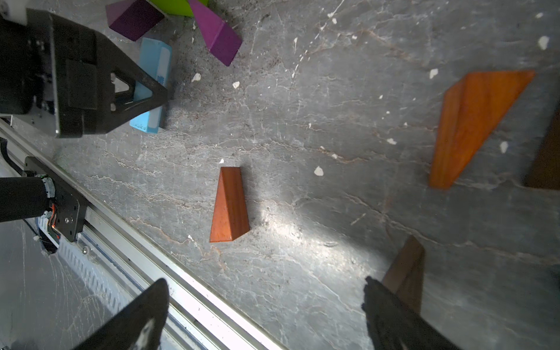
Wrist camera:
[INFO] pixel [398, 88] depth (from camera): 145 millimeters
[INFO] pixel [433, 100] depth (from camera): 139 millimeters
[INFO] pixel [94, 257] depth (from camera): 277 millimeters
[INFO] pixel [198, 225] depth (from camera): 213 millimeters
